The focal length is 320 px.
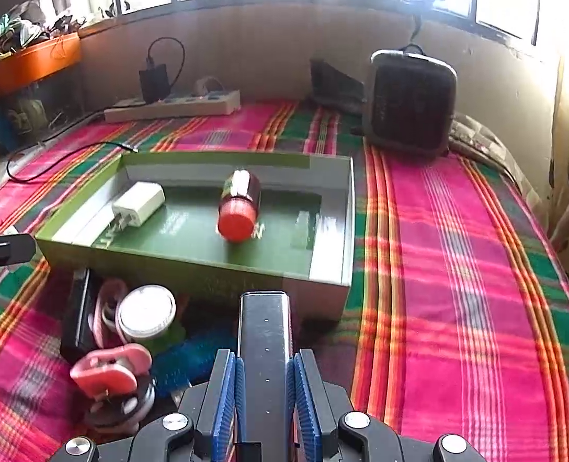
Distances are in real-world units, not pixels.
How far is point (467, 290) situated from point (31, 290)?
35.0 centimetres

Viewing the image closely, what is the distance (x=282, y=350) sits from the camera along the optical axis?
0.116m

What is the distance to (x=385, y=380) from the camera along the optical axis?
160 mm

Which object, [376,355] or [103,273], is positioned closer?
[376,355]

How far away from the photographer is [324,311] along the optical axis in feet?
0.618

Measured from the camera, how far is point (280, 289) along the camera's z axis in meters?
0.182

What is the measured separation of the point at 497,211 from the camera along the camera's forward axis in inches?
12.10

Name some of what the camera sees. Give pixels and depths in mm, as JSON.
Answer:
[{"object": "speaker", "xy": [412, 101], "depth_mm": 352}, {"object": "white-lidded tub", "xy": [147, 313], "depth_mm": 157}, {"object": "flat black bar", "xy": [266, 347], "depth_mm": 116}]

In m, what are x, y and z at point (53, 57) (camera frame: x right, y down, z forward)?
(-0.456, -0.385, 0.464)

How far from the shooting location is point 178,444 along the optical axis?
64 mm

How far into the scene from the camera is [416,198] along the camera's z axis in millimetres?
311

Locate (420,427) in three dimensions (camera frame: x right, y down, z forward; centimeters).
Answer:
(7.5, 10.0, 13.6)

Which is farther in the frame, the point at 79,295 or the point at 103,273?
the point at 103,273

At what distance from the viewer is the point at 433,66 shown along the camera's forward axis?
0.323 m

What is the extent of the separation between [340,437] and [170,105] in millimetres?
554

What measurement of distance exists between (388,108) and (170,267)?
0.322 meters

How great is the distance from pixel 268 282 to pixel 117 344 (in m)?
0.103
